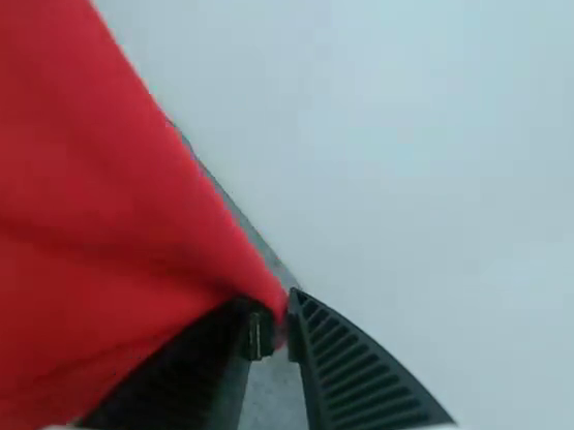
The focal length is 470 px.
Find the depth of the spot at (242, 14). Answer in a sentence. The depth is 17.0 in.
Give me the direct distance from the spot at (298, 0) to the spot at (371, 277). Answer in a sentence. It comes to 11.9 in.
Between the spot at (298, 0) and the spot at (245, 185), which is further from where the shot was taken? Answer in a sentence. The spot at (245, 185) sits farther back.
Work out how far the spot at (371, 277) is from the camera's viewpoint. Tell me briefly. 21.1 in from the camera.
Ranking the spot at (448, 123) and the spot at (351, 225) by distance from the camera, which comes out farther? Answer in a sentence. The spot at (351, 225) is further away.
